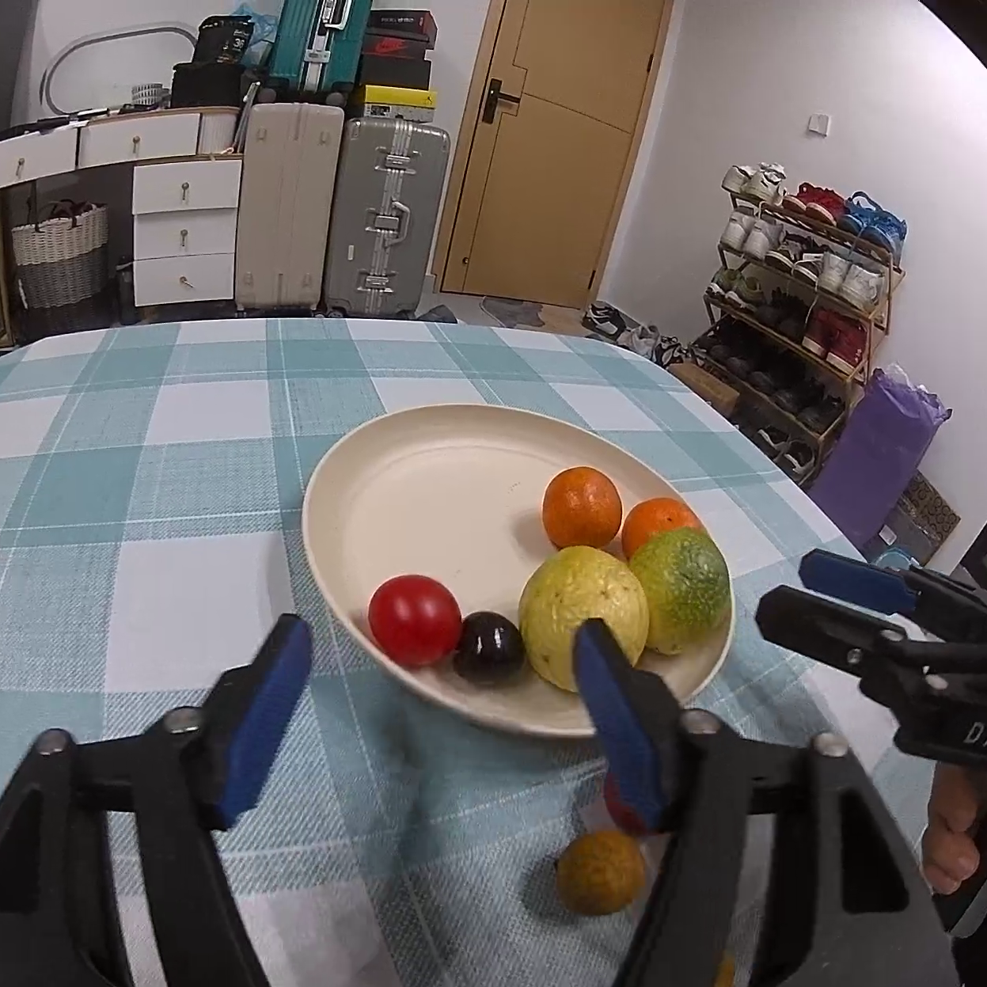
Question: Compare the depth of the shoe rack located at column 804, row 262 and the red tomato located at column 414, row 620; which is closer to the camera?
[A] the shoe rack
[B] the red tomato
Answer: B

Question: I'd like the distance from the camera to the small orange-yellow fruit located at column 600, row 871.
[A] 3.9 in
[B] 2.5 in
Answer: A

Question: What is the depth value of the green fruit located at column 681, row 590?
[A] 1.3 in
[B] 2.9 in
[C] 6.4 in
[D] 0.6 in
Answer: C

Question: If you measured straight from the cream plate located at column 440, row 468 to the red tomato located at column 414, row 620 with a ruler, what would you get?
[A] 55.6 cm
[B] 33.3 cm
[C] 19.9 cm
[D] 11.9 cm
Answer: D

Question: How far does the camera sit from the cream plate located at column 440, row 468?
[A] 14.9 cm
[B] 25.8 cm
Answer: B

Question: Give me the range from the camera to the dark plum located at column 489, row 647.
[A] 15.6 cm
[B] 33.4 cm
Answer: A

